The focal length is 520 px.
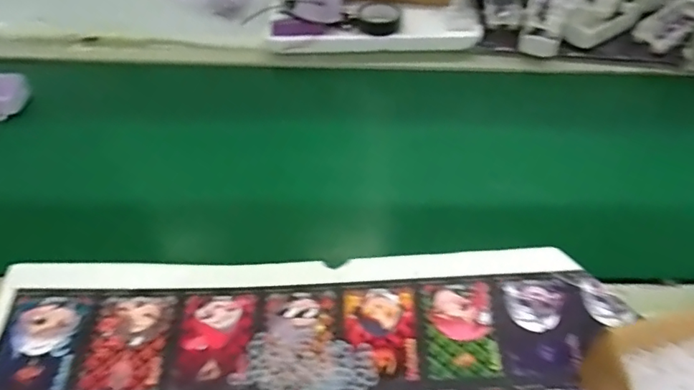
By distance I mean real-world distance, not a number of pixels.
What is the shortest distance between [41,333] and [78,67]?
33.5 cm

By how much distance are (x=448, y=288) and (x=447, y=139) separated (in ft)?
1.069

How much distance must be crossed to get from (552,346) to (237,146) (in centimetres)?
47.1

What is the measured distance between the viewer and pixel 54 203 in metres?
0.680

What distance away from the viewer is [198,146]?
0.706 metres

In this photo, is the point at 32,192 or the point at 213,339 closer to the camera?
the point at 213,339

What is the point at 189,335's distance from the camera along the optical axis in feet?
1.436

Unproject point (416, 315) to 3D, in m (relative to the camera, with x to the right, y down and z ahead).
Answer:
(0.059, 0.102, 0.439)

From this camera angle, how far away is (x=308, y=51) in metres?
0.653

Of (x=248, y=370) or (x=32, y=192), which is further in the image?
(x=32, y=192)

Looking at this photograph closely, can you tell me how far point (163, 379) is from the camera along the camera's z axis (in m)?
0.419

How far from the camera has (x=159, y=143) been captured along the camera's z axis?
0.694 m

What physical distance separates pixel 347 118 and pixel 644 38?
407mm

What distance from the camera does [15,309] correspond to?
45.2 cm

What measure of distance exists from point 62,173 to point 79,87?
10.7 cm

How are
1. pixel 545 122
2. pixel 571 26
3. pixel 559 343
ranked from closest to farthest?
pixel 559 343 < pixel 571 26 < pixel 545 122

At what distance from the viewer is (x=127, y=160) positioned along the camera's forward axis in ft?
2.269

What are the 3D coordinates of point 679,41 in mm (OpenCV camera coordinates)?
(431, -199, 635)

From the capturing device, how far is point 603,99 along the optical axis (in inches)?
27.84

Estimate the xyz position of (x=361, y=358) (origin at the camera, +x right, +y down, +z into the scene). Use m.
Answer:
(0.013, 0.129, 0.419)

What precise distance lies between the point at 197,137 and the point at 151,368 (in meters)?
0.351

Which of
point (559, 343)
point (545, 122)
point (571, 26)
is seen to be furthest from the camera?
point (545, 122)

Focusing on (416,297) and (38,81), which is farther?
(38,81)
